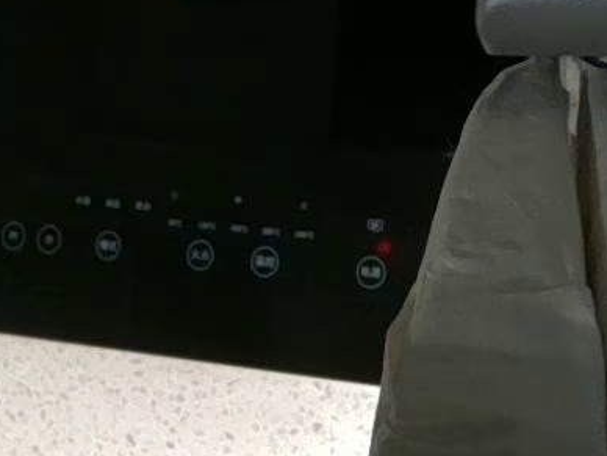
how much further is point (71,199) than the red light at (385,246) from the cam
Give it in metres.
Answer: Approximately 0.063 meters.
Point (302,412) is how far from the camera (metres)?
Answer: Approximately 0.400 meters.
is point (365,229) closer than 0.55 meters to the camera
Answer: Yes.
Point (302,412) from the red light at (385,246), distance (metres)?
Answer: Approximately 0.073 meters.
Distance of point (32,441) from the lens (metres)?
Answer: Approximately 0.454 meters.
